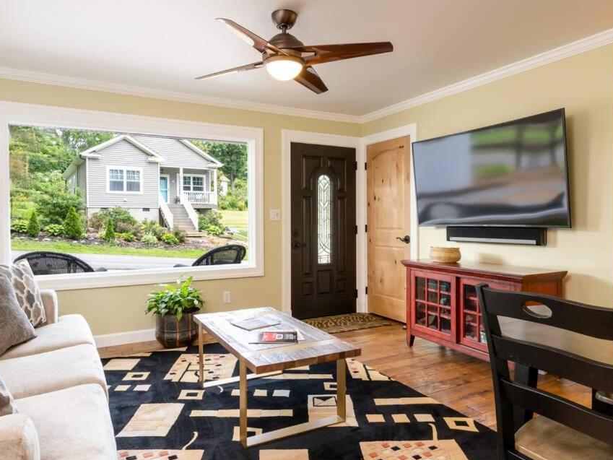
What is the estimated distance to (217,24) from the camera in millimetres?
2680

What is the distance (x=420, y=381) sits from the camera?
297cm

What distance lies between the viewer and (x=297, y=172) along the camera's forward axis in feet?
15.8

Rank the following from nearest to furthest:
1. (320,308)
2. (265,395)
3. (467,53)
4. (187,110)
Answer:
(265,395), (467,53), (187,110), (320,308)

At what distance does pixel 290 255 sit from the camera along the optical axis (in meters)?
4.78

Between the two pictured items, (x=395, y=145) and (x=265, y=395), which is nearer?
(x=265, y=395)

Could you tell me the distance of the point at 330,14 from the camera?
257cm

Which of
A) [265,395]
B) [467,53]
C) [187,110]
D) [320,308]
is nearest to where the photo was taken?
[265,395]

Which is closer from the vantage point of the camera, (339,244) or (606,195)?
(606,195)

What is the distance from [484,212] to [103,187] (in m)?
4.52

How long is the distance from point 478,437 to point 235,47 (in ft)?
9.64

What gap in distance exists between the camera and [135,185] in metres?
5.55

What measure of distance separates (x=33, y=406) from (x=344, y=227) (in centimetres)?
399

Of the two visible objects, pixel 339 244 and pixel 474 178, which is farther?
pixel 339 244

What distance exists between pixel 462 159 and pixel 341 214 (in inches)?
68.4

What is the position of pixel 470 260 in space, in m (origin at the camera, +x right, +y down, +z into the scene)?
(1.50, 0.28, 3.85)

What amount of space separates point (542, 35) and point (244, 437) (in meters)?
3.18

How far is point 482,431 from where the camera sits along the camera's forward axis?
2.25 meters

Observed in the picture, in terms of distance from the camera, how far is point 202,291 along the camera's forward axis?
4265mm

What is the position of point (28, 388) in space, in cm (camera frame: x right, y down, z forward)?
(-115, 65, 168)

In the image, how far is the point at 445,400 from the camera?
8.71 ft

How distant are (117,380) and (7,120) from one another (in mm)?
2359

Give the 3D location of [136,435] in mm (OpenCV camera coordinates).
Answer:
(-902, 1089, 2160)
